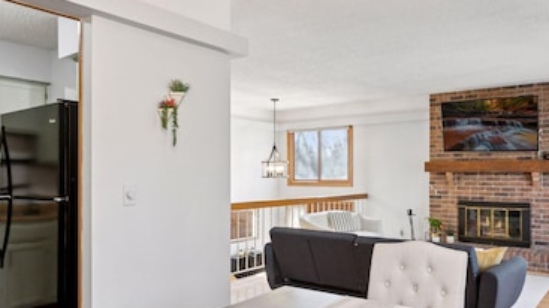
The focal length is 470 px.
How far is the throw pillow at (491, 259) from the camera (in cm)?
348.0
